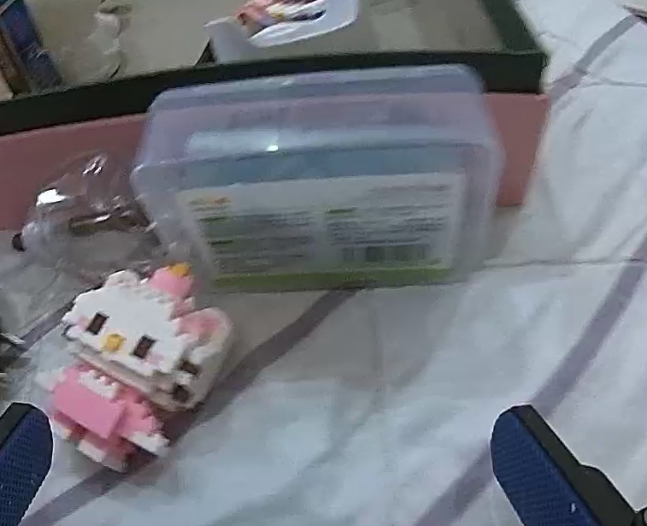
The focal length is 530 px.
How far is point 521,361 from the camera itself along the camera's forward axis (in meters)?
0.139

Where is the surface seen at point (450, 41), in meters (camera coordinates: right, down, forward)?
(0.061, -0.102, 0.226)

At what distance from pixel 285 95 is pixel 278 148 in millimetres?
17

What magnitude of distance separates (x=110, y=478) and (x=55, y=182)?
90 mm

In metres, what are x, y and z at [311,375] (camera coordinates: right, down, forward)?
(-0.003, 0.031, 0.142)

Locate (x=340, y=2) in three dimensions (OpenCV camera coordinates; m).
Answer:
(0.007, -0.086, 0.161)

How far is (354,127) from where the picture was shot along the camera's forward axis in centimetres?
11.8

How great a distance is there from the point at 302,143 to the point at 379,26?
0.153m

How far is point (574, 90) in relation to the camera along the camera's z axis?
208mm

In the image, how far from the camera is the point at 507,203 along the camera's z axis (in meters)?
0.171

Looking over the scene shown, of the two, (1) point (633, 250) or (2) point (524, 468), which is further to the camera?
(1) point (633, 250)

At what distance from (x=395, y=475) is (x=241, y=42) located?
0.129 m

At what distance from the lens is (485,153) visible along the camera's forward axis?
0.387 feet

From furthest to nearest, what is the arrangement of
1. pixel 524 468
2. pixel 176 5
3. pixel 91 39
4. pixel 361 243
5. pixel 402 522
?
pixel 176 5, pixel 91 39, pixel 361 243, pixel 402 522, pixel 524 468

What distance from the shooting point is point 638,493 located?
0.113 meters

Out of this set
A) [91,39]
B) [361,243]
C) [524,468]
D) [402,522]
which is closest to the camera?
[524,468]

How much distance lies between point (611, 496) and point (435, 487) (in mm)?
54

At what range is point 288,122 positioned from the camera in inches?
4.74

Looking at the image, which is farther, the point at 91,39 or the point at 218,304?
the point at 91,39

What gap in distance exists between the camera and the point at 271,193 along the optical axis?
0.407 ft

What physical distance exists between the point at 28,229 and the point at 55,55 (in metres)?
0.104

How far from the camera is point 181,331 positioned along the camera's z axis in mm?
130
